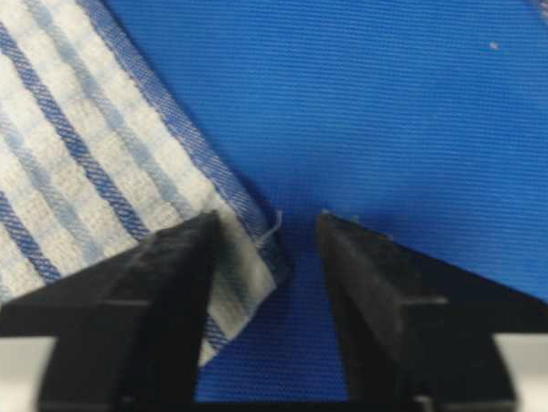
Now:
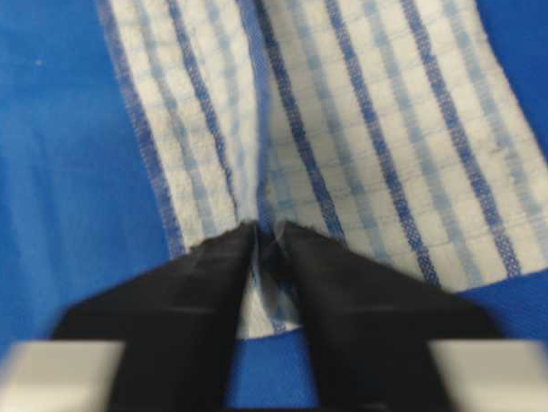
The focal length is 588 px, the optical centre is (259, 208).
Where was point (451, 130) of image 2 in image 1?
out of view
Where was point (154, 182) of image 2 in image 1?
out of view
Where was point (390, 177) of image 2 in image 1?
out of view
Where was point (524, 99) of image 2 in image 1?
out of view
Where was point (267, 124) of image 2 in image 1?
out of view
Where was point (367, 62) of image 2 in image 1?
out of view
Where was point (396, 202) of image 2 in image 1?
out of view
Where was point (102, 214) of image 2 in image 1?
out of view
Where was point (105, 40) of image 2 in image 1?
out of view
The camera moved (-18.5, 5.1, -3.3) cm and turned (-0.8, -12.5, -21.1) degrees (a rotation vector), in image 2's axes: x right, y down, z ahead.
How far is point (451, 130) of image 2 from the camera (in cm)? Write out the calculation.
In image 1: out of view, so can't triangulate
Depth ≈ 22.2 cm
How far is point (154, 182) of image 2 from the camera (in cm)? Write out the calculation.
In image 1: out of view, so can't triangulate
Depth ≈ 23.5 cm
